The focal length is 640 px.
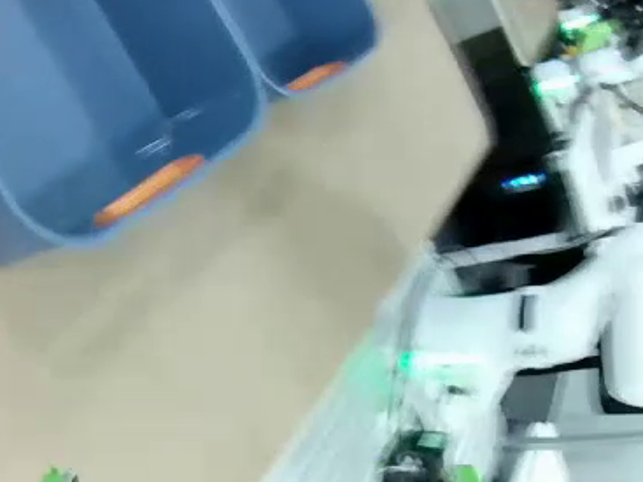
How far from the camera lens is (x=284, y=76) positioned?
1.859ft

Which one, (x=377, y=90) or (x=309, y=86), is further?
(x=377, y=90)

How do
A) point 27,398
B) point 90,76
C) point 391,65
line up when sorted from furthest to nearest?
1. point 391,65
2. point 90,76
3. point 27,398

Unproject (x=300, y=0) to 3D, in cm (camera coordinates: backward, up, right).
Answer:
(-56.4, 22.3, -1.4)

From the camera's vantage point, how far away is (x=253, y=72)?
39.6cm

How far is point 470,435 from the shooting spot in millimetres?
1062

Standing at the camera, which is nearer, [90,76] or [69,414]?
[69,414]

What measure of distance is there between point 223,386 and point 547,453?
37.18 inches

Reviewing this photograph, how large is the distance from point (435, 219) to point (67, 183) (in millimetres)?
486

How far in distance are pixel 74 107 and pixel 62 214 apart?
0.075 m

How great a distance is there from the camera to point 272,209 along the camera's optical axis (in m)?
0.530

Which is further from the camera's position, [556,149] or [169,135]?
[556,149]

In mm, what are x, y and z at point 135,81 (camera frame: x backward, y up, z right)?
(-433, 116, -130)

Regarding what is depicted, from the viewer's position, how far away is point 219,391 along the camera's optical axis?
1.463 ft

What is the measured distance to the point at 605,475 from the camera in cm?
248.8

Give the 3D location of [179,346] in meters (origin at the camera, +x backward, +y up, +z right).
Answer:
(-0.425, -0.072, -0.097)

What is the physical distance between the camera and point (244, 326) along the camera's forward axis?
47.8 cm

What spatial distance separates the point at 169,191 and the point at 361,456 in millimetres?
589

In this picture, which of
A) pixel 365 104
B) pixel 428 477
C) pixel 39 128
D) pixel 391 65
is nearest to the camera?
pixel 39 128

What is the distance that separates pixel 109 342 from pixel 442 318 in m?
0.642

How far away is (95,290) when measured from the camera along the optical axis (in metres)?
0.381

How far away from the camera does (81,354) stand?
0.364 metres

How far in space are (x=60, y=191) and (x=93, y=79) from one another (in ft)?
0.289
